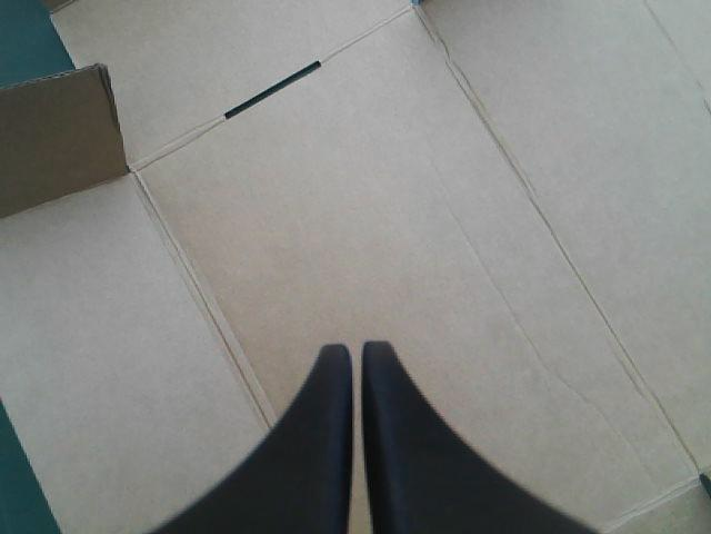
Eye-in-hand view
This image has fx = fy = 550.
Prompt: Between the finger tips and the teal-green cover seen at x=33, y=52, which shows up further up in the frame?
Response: the teal-green cover seen at x=33, y=52

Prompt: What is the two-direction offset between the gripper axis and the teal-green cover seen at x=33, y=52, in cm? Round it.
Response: left by 18 cm / up by 6 cm

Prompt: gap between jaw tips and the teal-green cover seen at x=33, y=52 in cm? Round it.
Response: 31 cm

